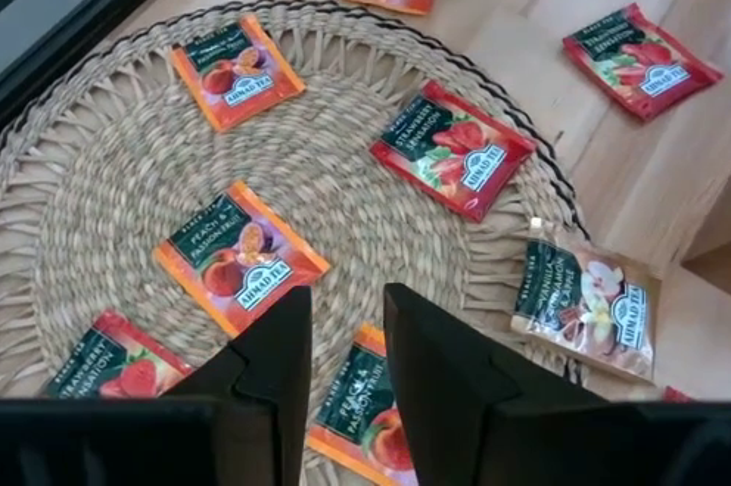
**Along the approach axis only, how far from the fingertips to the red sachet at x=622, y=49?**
0.230m

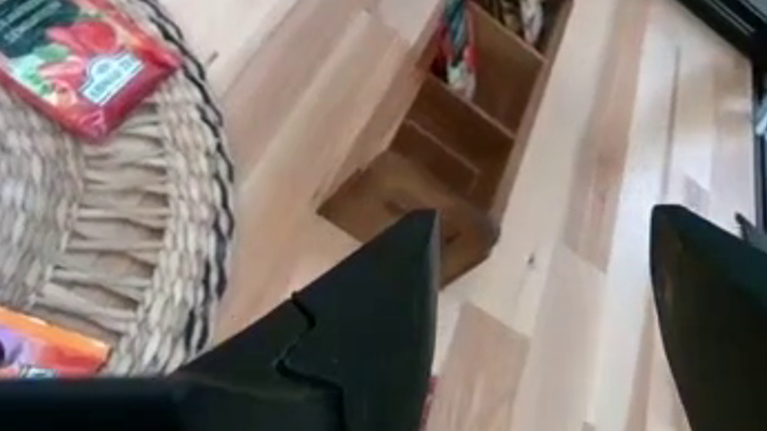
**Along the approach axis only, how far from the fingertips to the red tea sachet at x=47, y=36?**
0.213m

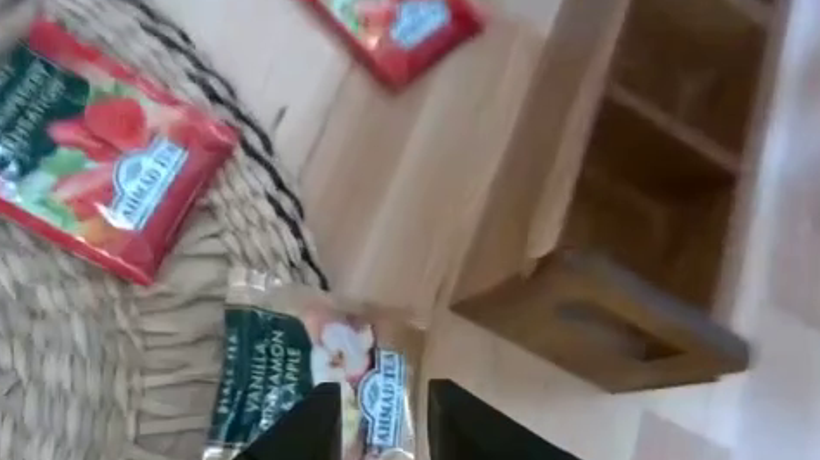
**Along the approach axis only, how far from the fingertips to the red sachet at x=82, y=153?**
0.087m

